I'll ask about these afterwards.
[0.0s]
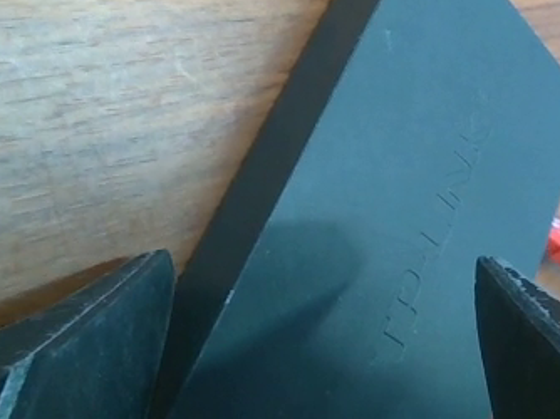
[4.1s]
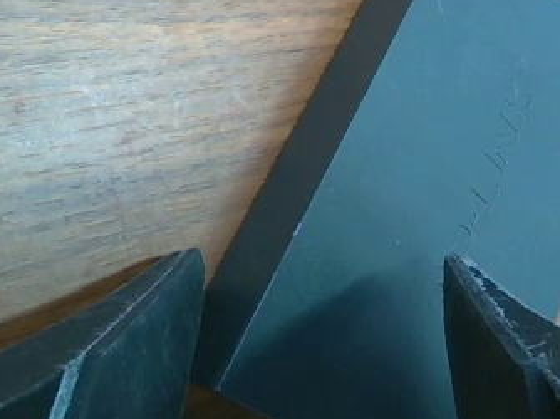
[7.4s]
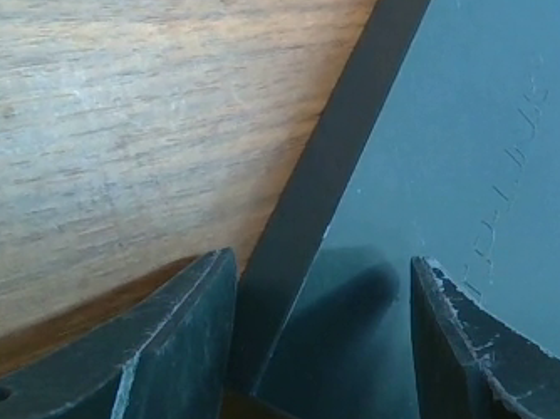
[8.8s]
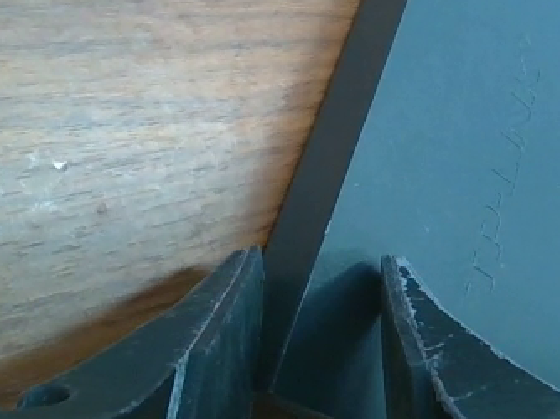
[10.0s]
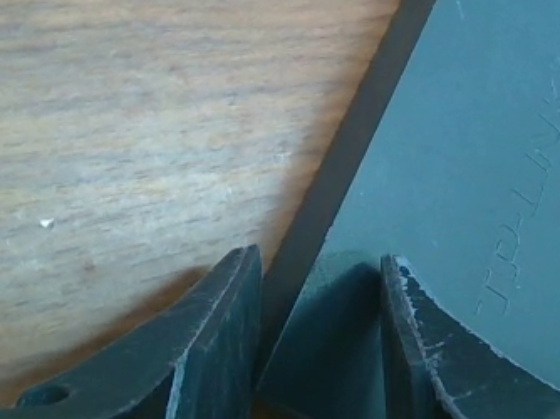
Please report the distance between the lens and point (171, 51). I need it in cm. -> 16.4
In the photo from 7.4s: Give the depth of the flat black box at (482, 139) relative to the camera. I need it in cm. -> 17.2
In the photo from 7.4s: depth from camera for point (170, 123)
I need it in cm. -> 15.0
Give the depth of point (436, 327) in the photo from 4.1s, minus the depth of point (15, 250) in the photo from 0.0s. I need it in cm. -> 2.4
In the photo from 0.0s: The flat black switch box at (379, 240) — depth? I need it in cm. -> 16.4
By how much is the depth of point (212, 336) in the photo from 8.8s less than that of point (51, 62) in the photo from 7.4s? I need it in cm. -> 3.6
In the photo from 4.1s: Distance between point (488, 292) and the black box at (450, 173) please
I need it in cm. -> 6.2
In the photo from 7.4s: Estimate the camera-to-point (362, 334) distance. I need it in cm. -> 14.8
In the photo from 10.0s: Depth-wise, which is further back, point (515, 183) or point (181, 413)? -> point (515, 183)
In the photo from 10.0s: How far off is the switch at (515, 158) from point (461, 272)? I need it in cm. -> 3.8
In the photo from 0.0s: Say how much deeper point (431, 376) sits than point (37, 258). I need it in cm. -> 2.8
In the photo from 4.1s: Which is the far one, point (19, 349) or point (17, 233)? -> point (17, 233)
